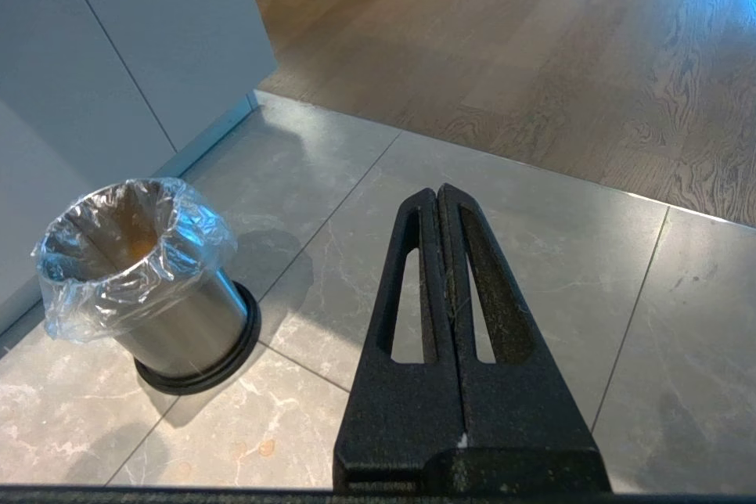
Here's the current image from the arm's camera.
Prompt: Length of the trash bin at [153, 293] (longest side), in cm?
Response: 34.3 centimeters

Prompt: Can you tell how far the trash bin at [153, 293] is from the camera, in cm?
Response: 62.5 centimeters

